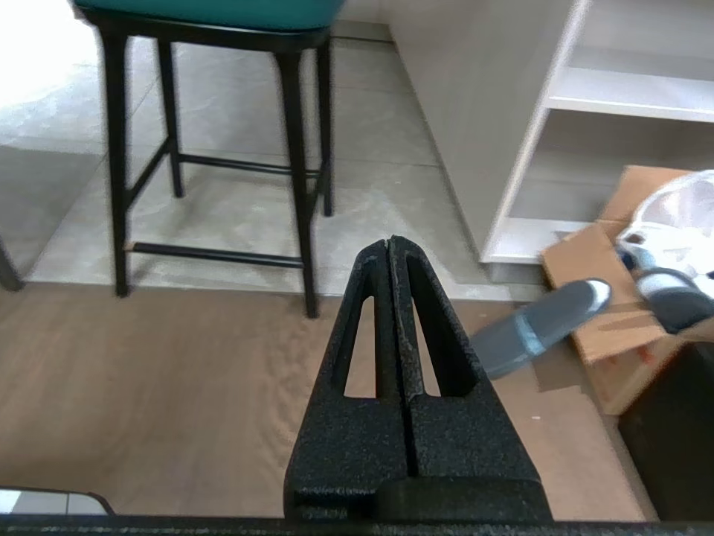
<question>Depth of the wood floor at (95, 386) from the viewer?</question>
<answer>32.1 in</answer>
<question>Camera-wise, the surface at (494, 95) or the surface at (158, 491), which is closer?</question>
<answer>the surface at (158, 491)</answer>
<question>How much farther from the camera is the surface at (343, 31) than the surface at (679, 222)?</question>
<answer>56.7 in</answer>
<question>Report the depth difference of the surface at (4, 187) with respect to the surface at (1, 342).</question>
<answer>13.1 in</answer>
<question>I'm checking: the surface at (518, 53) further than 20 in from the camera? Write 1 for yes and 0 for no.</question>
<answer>1</answer>
